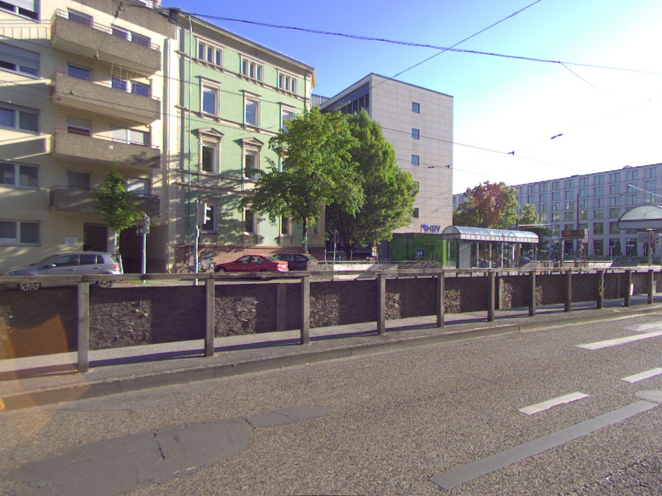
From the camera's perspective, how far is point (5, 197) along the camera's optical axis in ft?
65.2

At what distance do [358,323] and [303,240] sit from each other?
2050 centimetres

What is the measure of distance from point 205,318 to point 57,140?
20.1 metres

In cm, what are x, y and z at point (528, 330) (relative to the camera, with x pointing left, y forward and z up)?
(-369, 763, -147)

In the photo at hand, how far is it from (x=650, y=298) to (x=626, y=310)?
2.60 metres

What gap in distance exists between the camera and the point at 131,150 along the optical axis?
22688mm

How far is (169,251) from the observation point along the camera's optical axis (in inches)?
1009

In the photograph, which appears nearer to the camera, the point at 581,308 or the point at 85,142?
the point at 581,308

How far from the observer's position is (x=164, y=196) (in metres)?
25.4

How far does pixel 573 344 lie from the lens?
6503 mm

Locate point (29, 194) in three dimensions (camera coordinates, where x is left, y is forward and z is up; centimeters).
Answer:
(1530, 2059, 261)

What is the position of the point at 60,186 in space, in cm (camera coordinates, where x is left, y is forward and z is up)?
(1439, 2155, 316)

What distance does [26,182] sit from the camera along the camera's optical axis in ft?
67.8

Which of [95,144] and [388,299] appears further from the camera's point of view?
[95,144]

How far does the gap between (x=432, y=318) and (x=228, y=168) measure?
2383cm

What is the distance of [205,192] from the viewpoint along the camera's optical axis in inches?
1082

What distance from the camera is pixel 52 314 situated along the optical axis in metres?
4.42

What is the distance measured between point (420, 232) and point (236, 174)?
1013 inches

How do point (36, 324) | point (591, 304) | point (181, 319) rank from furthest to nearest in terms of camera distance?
point (591, 304), point (181, 319), point (36, 324)

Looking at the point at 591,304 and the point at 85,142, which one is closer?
the point at 591,304

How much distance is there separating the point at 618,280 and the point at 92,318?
12.7 m

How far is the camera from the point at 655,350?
628 centimetres

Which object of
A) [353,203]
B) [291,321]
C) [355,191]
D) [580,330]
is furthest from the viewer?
[353,203]
